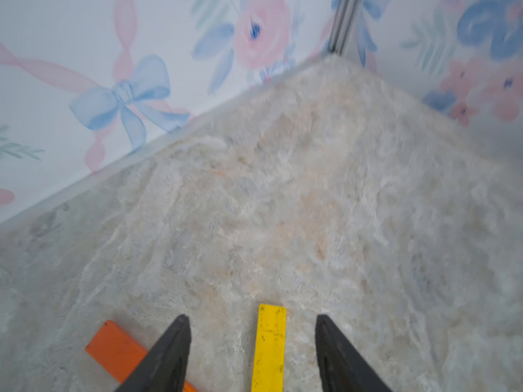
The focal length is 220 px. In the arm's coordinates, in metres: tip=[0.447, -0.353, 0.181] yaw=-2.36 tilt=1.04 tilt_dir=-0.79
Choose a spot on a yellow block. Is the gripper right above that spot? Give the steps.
Yellow block: at (269, 346)
Spot straight below the gripper: (255, 339)
Error right in the image ≈ 0.013 m
Error up in the image ≈ -0.006 m
Image right, in the arm's axes = (cos(yaw), sin(yaw)) = (cos(-2.36), sin(-2.36)) = (-0.710, -0.704)
Image up, in the arm's axes = (-sin(yaw), cos(yaw)) = (0.704, -0.710)
Move = error right × image right + error up × image up = 0.013 × (-0.710, -0.704) + (-0.006) × (0.704, -0.710) = (-0.013, -0.005) m
Goal = tip + move = (0.447, -0.353) + (-0.013, -0.005) = (0.434, -0.358) m
Distance to move = √((-0.013)² + (-0.005)²) = 0.014 m
Lined up (within 0.02 m)? 0.014 < 0.02, so yes
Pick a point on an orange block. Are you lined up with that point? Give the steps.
Orange block: at (113, 350)
Spot straight below the gripper: (255, 339)
Error right in the image ≈ -0.141 m
Error up in the image ≈ -0.008 m
Image right, in the arm's axes = (cos(yaw), sin(yaw)) = (cos(-2.36), sin(-2.36)) = (-0.710, -0.704)
Image up, in the arm's axes = (-sin(yaw), cos(yaw)) = (0.704, -0.710)
Move = error right × image right + error up × image up = -0.141 × (-0.710, -0.704) + (-0.008) × (0.704, -0.710) = (0.094, 0.105) m
Goal = tip + move = (0.447, -0.353) + (0.094, 0.105) = (0.541, -0.248) m
Distance to move = √(0.094² + 0.105²) = 0.141 m
Lined up (within 0.02 m)? 0.141 ≥ 0.02, so no
